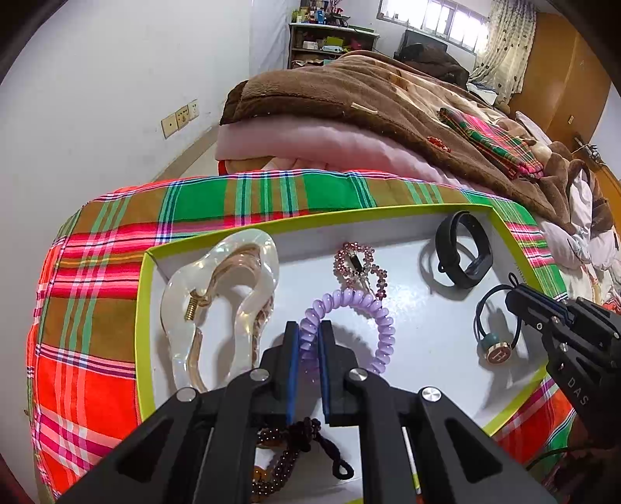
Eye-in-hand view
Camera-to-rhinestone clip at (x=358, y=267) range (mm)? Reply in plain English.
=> Approximately 150 mm.
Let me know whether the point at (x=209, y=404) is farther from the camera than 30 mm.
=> Yes.
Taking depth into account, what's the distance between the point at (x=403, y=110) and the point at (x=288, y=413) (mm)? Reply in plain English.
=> The distance is about 494 mm.
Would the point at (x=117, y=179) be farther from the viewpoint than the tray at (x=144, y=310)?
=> Yes.
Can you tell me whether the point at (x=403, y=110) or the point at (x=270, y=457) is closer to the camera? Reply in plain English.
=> The point at (x=270, y=457) is nearer.
